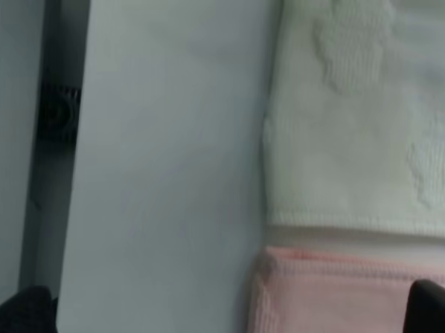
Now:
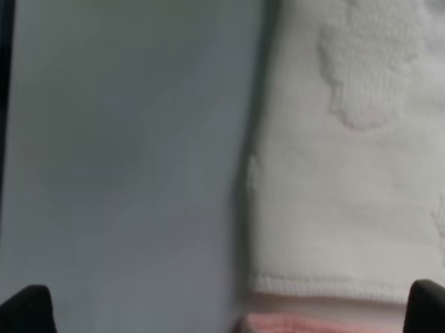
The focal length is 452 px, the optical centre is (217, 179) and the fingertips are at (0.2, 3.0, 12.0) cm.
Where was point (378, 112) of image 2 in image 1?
[360, 81]
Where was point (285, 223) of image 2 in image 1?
[293, 169]
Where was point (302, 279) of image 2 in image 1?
[307, 213]
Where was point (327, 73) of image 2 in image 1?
[320, 54]
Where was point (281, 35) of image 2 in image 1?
[285, 28]
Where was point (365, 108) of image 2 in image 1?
[350, 78]
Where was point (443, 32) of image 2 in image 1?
[403, 21]
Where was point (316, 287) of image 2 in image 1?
[318, 218]
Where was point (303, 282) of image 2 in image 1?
[309, 215]
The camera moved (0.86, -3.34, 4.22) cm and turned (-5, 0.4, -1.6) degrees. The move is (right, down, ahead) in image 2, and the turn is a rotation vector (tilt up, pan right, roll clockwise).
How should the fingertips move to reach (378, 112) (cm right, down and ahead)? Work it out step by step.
Same point in image 1: (360, 81)
Lens distortion: small
Without the rotation = (360, 81) rotated by (5, -0.4, 1.6) degrees = (363, 43)
Disparity in y = 43 - 112 = -69 px
Pixels from centre = 43 - 179 = -136 px
Depth = (focal length × move down - pixels from centre × move ahead) / disparity = (452 × (-3.34) - (-136) × 4.22) / (-69) = (-1509.68 - (-573.92)) / (-69) = -935.76 / (-69) = 13.6 cm
Right of the camera = (x - centre x) × depth / focal length = (378 - 217) × 13.6 / 452 = 4.8 cm
Down from the camera = (y - centre y) × depth / focal length = (112 - 179) × 13.6 / 452 = -2.0 cm
Offset = (right, down, depth) - fingertips = (4.8, -2.0, 13.6) - (0.2, 3.0, 12.0) = (4.6, -5.0, 1.6) cm
Between the fingers? no
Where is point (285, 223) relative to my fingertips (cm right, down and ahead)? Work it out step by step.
Same point in image 1: (293, 169)
Lens distortion: small
Without the rotation = (293, 169) rotated by (5, -0.4, 1.6) degrees = (291, 131)
Disparity in y = 131 - 223 = -92 px
Pixels from centre = 131 - 179 = -48 px
Depth = (focal length × move down - pixels from centre × move ahead) / disparity = (452 × (-3.34) - (-48) × 4.22) / (-92) = (-1509.68 - (-202.56)) / (-92) = -1307.12 / (-92) = 14.2 cm
Right of the camera = (x - centre x) × depth / focal length = (285 - 217) × 14.2 / 452 = 2.1 cm
Down from the camera = (y - centre y) × depth / focal length = (223 - 179) × 14.2 / 452 = 1.4 cm
Offset = (right, down, depth) - fingertips = (2.1, 1.4, 14.2) - (0.2, 3.0, 12.0) = (1.9, -1.6, 2.2) cm
Between the fingers? no
